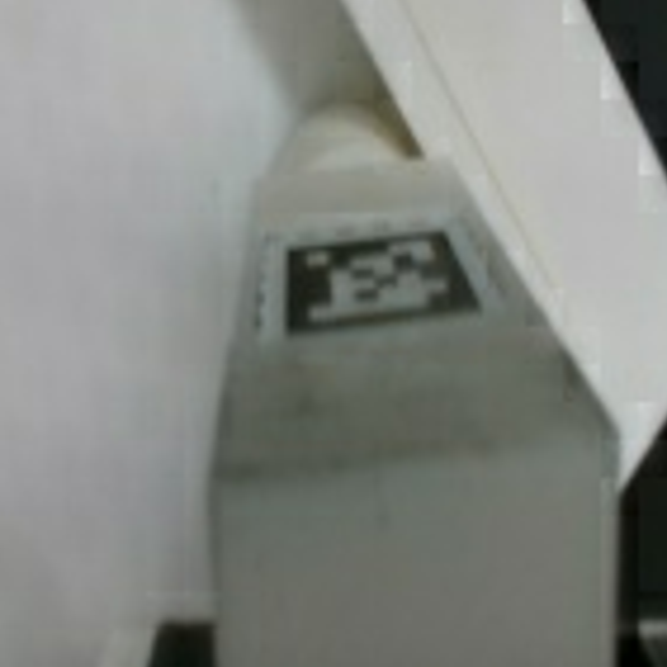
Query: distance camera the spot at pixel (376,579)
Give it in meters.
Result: Approximately 0.061 m.
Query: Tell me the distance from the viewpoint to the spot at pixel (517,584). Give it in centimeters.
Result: 6.2 cm from the camera.
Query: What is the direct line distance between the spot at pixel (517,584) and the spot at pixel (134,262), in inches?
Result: It's about 4.0 in.
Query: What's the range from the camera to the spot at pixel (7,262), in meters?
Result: It's about 0.143 m away.
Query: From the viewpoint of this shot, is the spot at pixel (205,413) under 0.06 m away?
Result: no
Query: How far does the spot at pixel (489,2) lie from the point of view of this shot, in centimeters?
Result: 11.7 cm, roughly.
